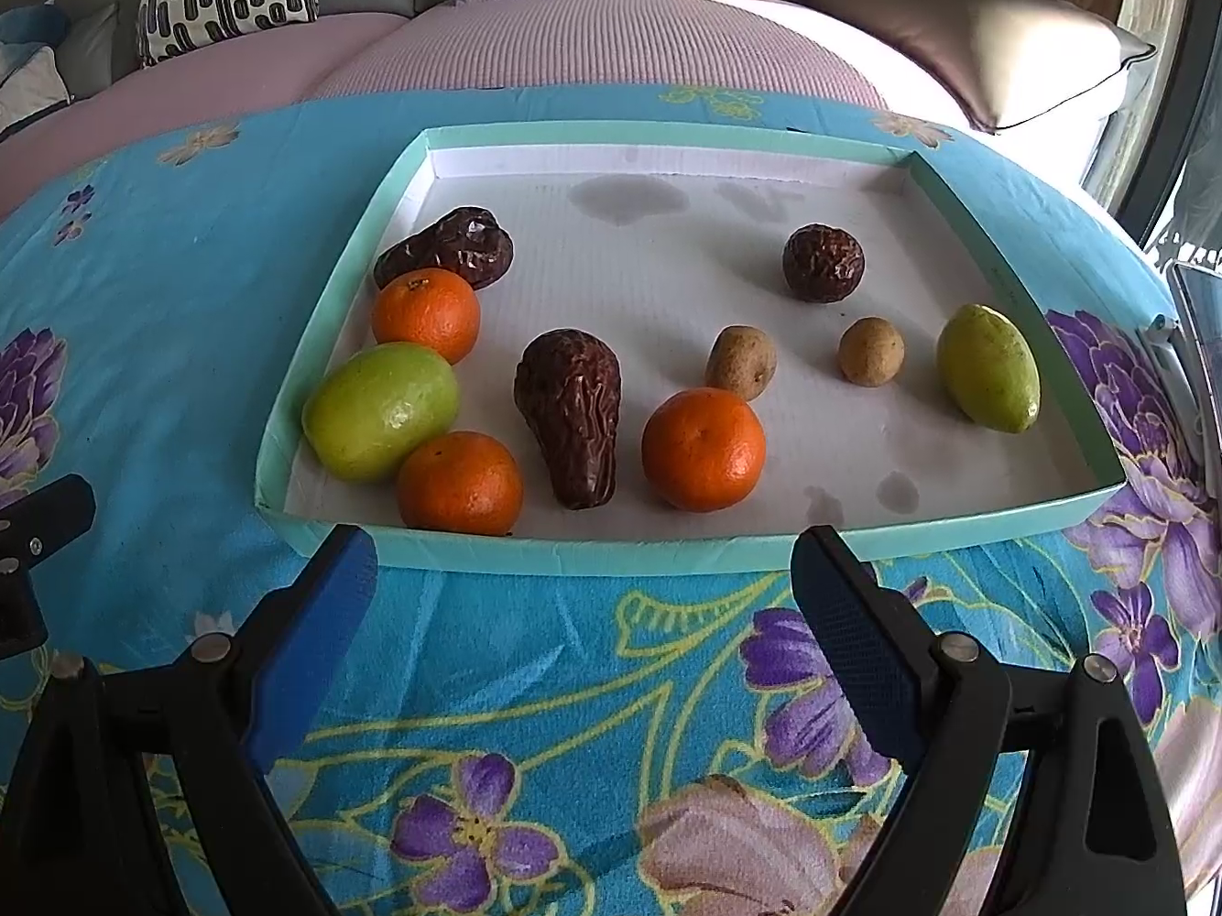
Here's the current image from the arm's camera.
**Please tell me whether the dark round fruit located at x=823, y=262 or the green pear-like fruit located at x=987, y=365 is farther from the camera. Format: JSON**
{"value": "dark round fruit"}

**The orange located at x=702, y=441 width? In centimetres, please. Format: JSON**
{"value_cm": 3.5}

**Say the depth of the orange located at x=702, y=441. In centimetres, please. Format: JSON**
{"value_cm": 14.9}

